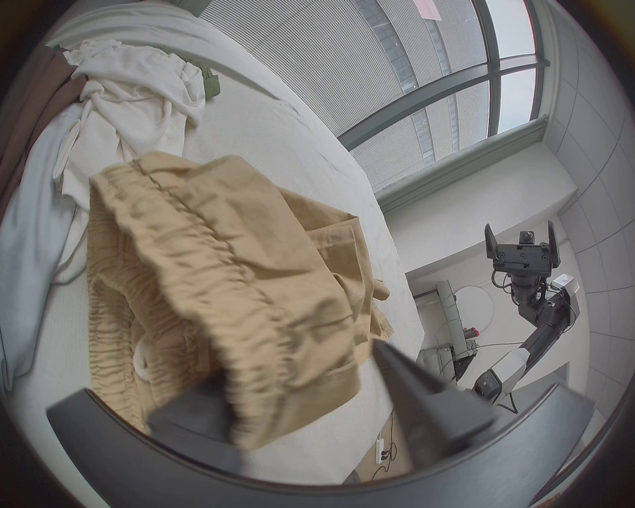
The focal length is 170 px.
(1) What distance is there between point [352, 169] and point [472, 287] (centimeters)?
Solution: 233.9 cm
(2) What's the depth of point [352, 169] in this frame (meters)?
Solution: 0.932 m
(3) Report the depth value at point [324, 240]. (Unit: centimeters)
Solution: 15.0 cm
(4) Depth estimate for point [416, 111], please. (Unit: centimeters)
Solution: 98.6 cm
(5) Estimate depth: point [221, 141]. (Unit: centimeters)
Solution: 19.2 cm
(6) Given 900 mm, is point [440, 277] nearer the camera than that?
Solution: no
